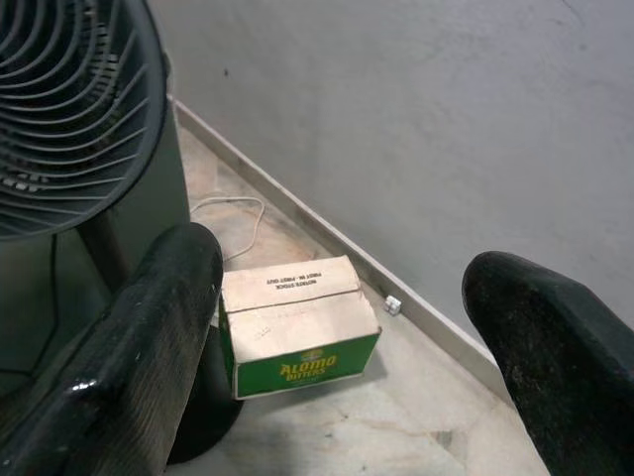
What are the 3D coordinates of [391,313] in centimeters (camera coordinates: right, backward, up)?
(17.3, -96.7, -18.5)

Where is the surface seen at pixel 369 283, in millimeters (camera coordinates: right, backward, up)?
(123, -1013, -117)

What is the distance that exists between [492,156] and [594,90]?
16.3 cm

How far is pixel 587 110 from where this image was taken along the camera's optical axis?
0.505 m

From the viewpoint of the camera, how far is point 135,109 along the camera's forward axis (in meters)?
0.287

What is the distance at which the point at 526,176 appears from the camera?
602mm

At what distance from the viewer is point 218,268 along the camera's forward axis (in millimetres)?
97

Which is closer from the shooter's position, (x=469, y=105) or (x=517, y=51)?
(x=517, y=51)

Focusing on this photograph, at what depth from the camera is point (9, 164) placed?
0.282m

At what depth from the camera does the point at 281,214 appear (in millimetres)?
1173

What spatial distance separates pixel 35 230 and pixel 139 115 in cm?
12.2

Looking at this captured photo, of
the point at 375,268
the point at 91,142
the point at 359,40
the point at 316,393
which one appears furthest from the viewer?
the point at 375,268

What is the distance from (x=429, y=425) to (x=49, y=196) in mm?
783

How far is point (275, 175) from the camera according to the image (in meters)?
1.135

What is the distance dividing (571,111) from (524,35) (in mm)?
116

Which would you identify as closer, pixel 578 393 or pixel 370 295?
pixel 578 393

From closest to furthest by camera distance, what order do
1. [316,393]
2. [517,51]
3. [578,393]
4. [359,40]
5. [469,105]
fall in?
[578,393] → [517,51] → [469,105] → [359,40] → [316,393]

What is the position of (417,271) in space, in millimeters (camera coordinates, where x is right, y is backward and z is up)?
(214, -882, -76)

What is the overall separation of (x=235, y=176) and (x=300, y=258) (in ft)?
1.253

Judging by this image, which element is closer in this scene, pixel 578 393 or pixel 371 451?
pixel 578 393

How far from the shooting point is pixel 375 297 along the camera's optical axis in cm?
99.6

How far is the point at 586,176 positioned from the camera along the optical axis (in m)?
0.540

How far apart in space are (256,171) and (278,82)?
1.042 feet
